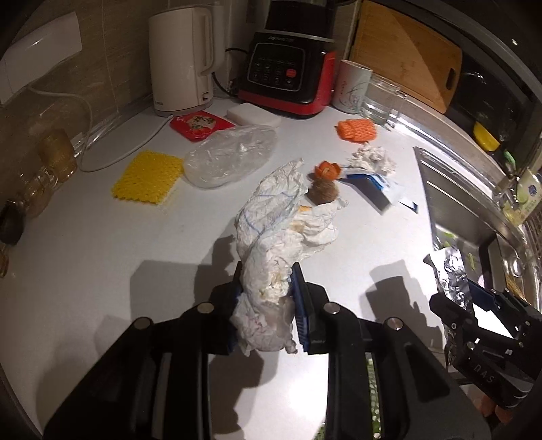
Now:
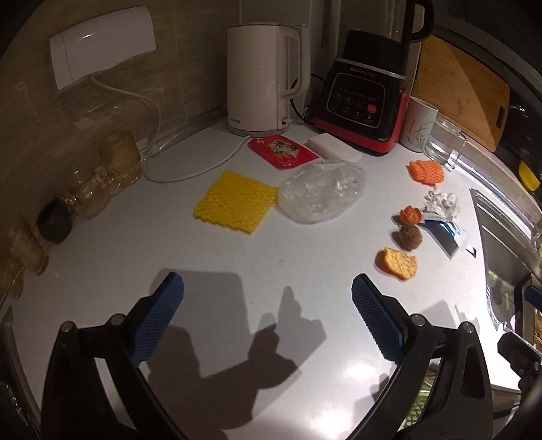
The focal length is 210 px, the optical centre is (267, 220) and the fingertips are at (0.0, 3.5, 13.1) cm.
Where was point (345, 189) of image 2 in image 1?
[248, 151]
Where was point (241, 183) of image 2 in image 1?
[153, 160]
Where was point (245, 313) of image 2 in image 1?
[140, 283]
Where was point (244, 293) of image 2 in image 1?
[145, 261]
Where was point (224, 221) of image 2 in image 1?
[135, 197]
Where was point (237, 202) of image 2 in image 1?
[148, 177]
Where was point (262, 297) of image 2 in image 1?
[159, 265]
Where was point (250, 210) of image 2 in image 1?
[159, 183]
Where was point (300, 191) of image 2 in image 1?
[204, 159]
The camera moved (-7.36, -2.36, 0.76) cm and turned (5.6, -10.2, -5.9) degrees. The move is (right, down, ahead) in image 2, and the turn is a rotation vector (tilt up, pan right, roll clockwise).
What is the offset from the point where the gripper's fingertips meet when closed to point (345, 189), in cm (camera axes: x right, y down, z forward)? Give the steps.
Match in image 1: (248, 151)
Lens distortion: too large to triangulate
Depth by eye ≈ 27.2 cm
Right of the camera ≈ 10.7 cm
Down from the camera ≈ -4.3 cm
From the fingertips = (right, down, depth) - fingertips = (10.7, -4.3, 27.2) - (0.0, 3.5, 13.1) = (10.7, -7.8, 14.1) cm
Between the fingers? no
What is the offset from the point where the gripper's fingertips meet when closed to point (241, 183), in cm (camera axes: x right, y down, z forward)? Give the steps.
Match in image 1: (153, 160)
Lens distortion: too large to triangulate
Depth by eye ≈ 29.7 cm
Right of the camera ≈ -3.9 cm
Down from the camera ≈ -5.4 cm
From the fingertips = (right, down, depth) - fingertips = (-3.9, -5.4, 29.7) - (0.0, 3.5, 13.1) = (-3.9, -8.9, 16.6) cm
Between the fingers? no
